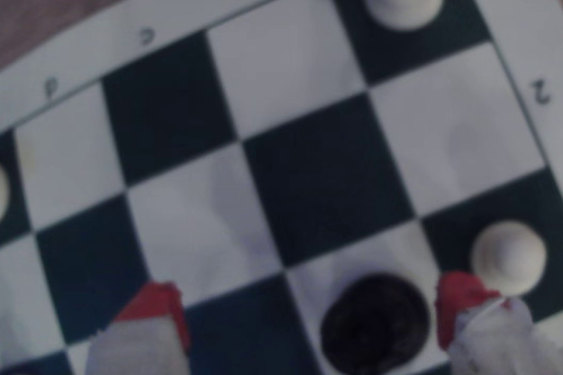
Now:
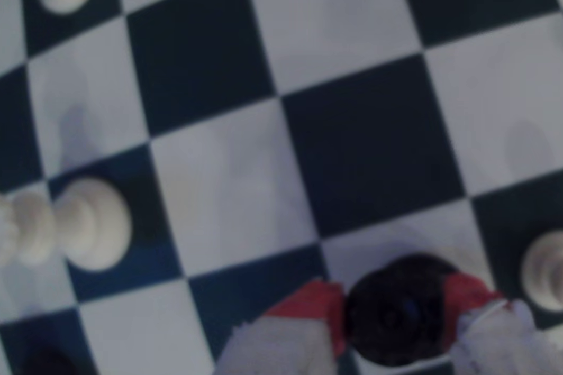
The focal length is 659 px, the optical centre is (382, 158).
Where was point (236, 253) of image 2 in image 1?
out of view
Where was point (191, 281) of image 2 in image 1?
out of view
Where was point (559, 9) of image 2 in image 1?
[415, 217]
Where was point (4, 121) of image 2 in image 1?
out of view
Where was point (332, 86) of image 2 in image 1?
[208, 305]
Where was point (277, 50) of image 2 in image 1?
[160, 272]
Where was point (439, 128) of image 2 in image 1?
[306, 342]
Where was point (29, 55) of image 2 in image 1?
out of view
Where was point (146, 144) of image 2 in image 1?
[65, 350]
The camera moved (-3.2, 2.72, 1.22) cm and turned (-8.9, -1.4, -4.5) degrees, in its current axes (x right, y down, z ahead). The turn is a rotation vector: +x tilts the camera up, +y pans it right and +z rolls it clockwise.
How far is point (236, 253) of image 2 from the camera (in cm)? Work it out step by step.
Match in image 1: out of view, so can't triangulate
Depth by eye: about 15.9 cm
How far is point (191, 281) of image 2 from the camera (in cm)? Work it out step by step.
Match in image 1: out of view, so can't triangulate
Depth by eye: about 15.9 cm
